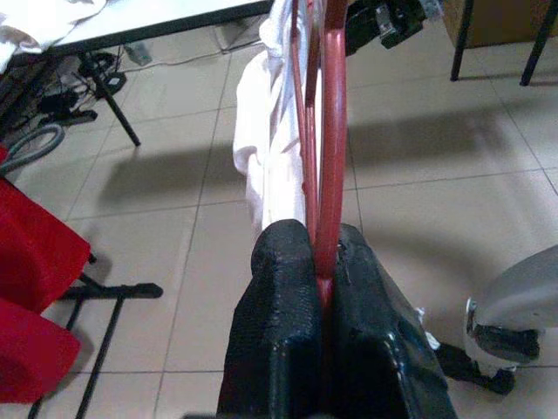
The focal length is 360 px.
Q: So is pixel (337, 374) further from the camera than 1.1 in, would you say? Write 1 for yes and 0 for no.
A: 1
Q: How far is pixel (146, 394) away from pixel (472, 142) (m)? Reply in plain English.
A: Between pixel (146, 394) and pixel (472, 142), the distance is 1.225 m.
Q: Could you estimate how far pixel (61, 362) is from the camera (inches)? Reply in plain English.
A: From the lens, pixel (61, 362) is about 32.4 in away.
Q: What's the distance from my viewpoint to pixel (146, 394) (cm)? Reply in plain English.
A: The distance between the lens and pixel (146, 394) is 86.8 cm.
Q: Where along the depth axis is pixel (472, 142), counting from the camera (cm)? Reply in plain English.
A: Pixel (472, 142) sits 115.6 cm from the camera.
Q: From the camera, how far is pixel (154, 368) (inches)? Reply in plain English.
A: Pixel (154, 368) lies at roughly 35.6 in from the camera.
